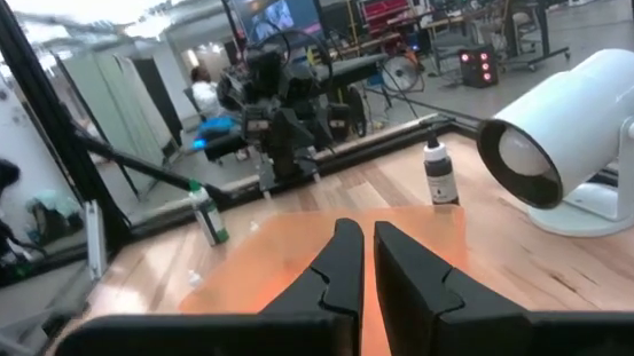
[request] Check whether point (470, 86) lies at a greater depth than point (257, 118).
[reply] Yes
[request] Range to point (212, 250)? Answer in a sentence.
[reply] The camera is separated from point (212, 250) by 0.62 meters.
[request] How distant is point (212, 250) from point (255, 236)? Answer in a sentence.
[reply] Going straight from point (255, 236) to point (212, 250) covers 0.20 meters.
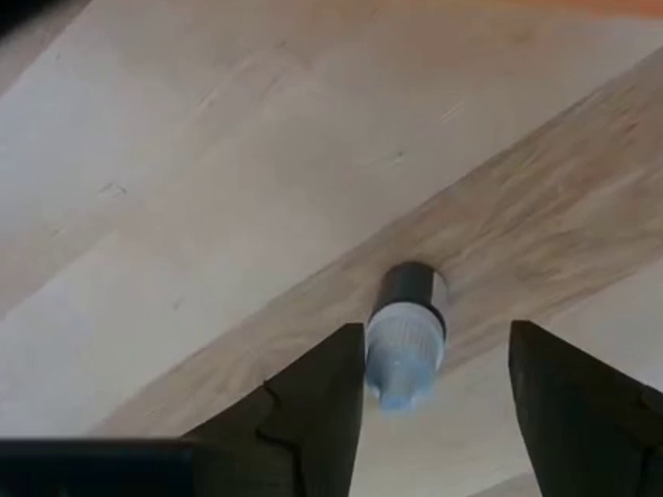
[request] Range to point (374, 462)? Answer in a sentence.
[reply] The camera is separated from point (374, 462) by 0.17 meters.
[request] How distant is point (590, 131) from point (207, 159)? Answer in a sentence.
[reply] Going straight from point (207, 159) to point (590, 131) covers 0.10 meters.
